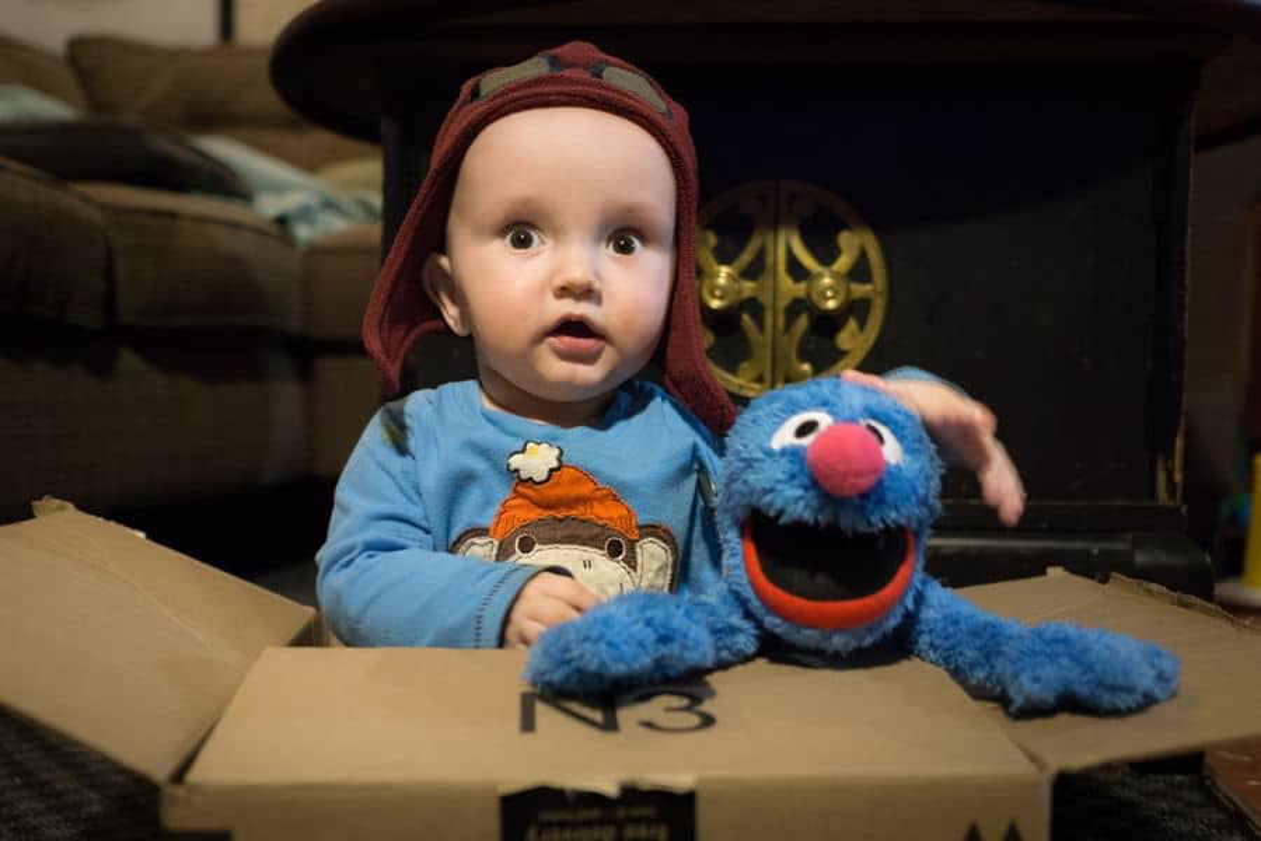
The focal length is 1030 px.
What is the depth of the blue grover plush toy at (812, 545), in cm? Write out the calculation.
Opposite edges: (528, 652), (1178, 677)
Physical size ≈ 32.4 cm
Apparent size = √((1178 − 528)² + (677 − 652)²) = 650 px
Distance = focal length × physical size / apparent size = 1030 × 32.4 / 650 = 51.3 cm
